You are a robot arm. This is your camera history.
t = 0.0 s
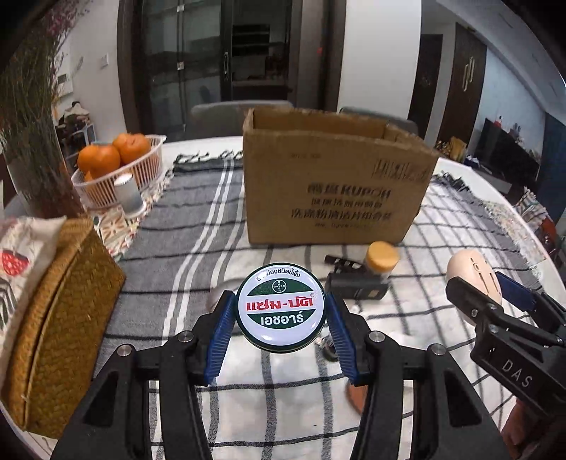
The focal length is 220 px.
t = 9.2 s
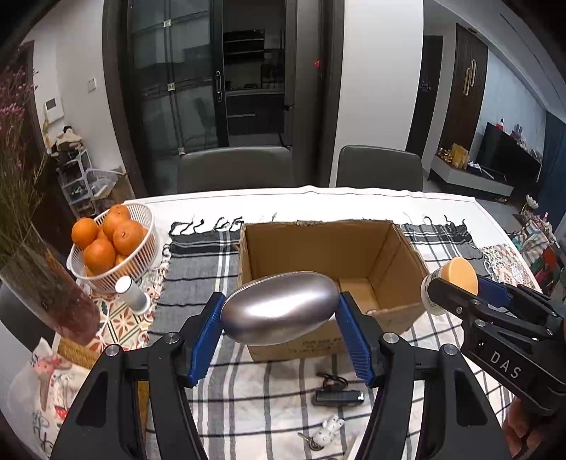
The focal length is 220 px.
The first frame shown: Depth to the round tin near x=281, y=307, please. approx. 10.5 cm
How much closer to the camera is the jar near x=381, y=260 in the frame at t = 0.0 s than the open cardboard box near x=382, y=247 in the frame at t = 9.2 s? 11.0 cm
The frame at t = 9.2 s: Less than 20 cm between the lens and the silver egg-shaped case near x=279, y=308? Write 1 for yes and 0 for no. 1
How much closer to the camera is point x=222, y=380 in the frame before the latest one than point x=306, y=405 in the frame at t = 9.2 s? 8.0 cm
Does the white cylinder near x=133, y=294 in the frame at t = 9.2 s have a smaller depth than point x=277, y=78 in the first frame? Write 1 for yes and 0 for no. 1
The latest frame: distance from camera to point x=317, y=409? approx. 23.9 cm
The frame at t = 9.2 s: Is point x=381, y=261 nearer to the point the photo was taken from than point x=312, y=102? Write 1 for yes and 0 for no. 1
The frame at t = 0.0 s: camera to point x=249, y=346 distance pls approx. 19.1 cm
